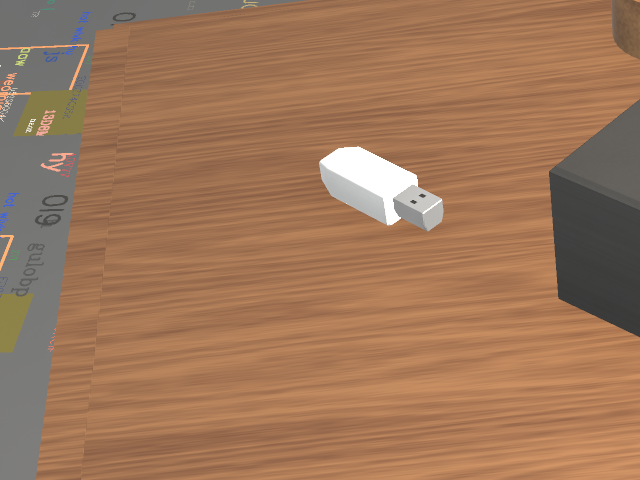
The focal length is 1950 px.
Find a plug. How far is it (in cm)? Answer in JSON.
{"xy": [379, 188], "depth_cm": 54.8}
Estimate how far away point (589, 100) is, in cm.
58.7
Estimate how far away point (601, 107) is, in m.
0.583
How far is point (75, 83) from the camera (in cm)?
112.9
